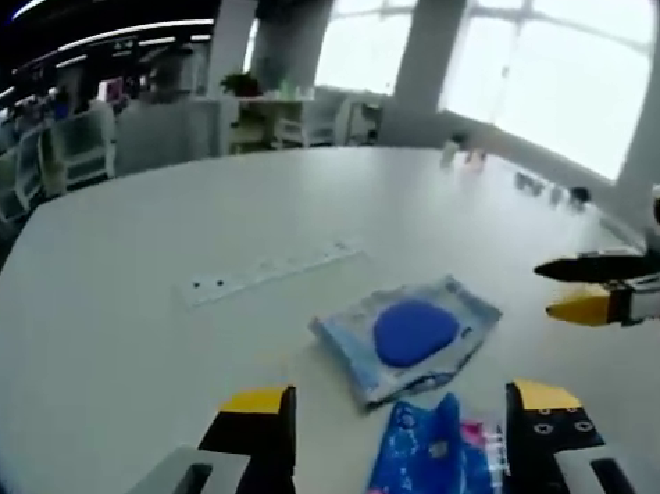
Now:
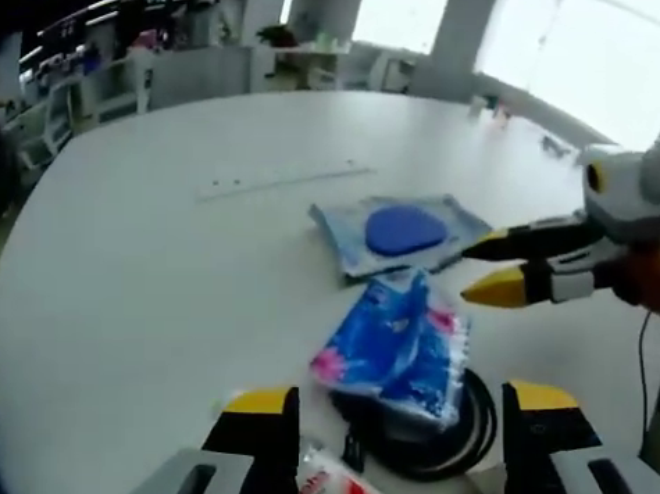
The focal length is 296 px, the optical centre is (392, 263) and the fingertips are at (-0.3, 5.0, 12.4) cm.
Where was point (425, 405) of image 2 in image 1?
out of view
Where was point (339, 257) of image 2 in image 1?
[355, 379]
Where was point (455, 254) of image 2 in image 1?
[471, 349]
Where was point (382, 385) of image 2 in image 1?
out of view
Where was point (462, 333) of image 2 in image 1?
[494, 440]
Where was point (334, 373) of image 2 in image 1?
out of view
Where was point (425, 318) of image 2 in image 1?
[459, 435]
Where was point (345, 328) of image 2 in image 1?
[382, 462]
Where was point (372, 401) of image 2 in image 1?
out of view
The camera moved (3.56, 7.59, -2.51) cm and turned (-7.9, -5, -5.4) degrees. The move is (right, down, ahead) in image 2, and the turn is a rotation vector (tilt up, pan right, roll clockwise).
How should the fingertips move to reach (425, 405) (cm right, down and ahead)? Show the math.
Same point in image 1: out of view, so can't triangulate
Depth by eye ≈ 17.9 cm
Right of the camera ≈ 2.2 cm
Down from the camera ≈ 9.5 cm
Offset = (right, down, depth) − fingertips = (2.2, 9.5, 17.9) − (-0.3, 5.0, 12.4) = (2.5, 4.5, 5.5) cm
Between the fingers? no
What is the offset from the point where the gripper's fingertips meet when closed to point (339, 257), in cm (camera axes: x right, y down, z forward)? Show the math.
Same point in image 1: (355, 379)
Lens distortion: too large to triangulate
Depth by eye ≈ 29.5 cm
Right of the camera = (x − centre x) × depth / focal length = (339 − 392) × 29.5 / 296 = -5.3 cm
Down from the camera = (y − centre y) × depth / focal length = (257 − 263) × 29.5 / 296 = -0.6 cm
Offset = (right, down, depth) − fingertips = (-5.3, -0.6, 29.5) − (-0.3, 5.0, 12.4) = (-5.0, -5.6, 17.1) cm
Between the fingers? no
